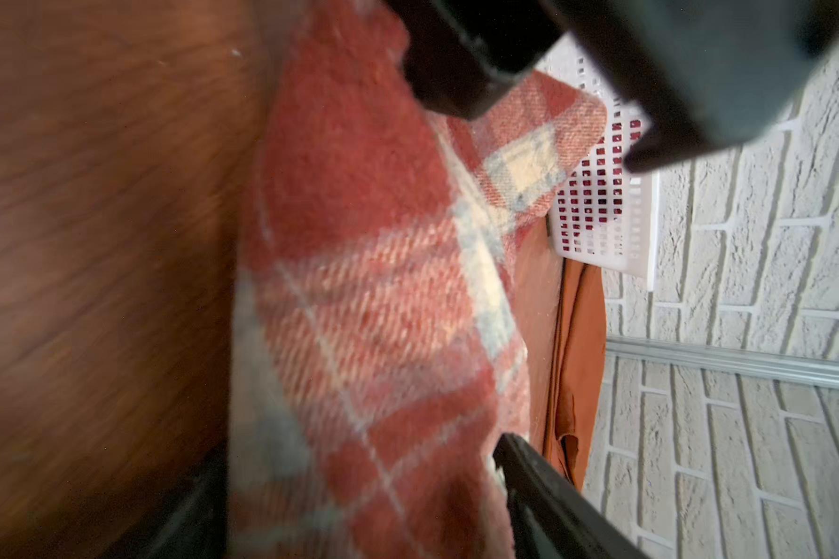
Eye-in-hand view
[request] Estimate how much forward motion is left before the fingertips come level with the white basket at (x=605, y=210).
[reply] 29.5 cm
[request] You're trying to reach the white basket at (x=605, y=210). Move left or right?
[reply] right
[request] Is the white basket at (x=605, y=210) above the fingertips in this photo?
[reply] yes
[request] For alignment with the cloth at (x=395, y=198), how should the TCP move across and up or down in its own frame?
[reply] right 0.3 cm / up 7.1 cm
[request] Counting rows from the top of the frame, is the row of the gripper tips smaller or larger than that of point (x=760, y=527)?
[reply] smaller
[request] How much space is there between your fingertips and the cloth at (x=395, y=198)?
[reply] 7.2 cm
